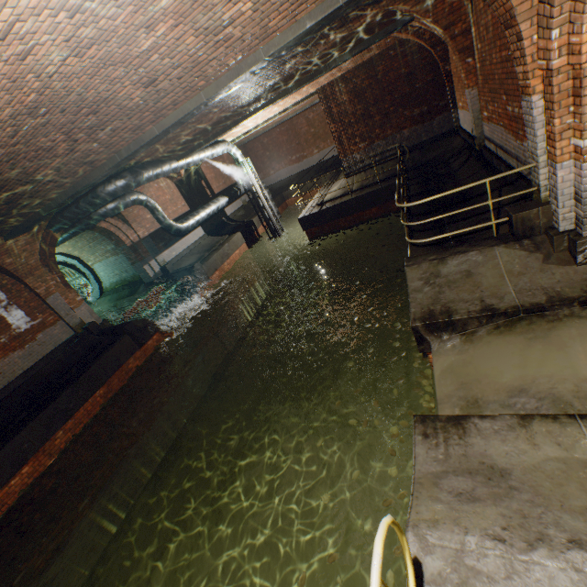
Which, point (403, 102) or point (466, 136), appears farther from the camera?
point (403, 102)

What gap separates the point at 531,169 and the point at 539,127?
0.73 meters

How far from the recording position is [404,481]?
7.39 m

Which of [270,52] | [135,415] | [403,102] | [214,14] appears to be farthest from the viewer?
[403,102]

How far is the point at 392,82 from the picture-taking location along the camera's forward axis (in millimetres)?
11953

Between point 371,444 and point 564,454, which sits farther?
point 371,444

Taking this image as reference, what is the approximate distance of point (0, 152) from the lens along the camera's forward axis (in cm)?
431

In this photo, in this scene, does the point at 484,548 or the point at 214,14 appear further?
the point at 214,14

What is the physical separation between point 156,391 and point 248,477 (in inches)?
180

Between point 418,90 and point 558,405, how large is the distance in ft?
42.9

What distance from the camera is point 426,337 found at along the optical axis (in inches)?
189

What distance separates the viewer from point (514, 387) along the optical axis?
3436 mm

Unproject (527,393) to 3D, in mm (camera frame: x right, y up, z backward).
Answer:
(2625, -1125, -3287)

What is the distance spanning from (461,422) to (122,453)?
34.6 ft

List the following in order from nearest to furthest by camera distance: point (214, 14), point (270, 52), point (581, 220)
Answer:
1. point (214, 14)
2. point (581, 220)
3. point (270, 52)

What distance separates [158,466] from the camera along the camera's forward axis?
413 inches

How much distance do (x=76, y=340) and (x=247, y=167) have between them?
1115cm

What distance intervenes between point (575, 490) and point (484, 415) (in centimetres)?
89

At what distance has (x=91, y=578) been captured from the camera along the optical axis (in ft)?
26.6

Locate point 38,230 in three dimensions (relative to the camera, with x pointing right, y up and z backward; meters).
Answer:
(-8.60, 2.12, -9.91)

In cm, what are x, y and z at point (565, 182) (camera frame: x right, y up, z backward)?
(370, 150, -399)

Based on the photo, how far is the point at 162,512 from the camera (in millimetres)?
9453

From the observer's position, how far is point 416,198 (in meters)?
9.23
